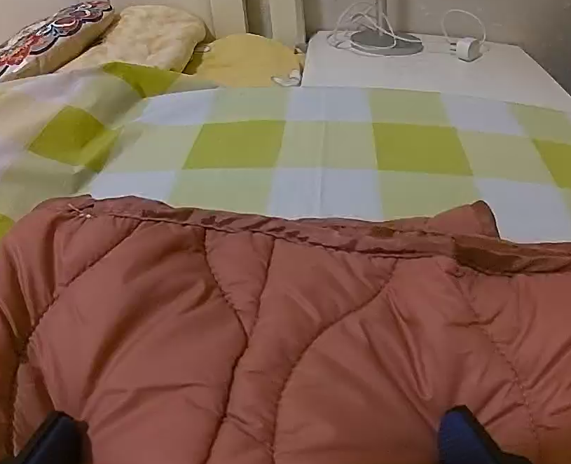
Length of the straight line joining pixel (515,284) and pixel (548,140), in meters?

I get 0.198 meters.

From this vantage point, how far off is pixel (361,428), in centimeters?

Looks like 9.4 centimeters.

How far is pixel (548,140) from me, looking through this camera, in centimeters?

The depth is 26.7 centimeters.

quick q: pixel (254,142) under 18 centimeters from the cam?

No.

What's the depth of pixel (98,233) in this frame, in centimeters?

It's about 13.6 centimeters away.

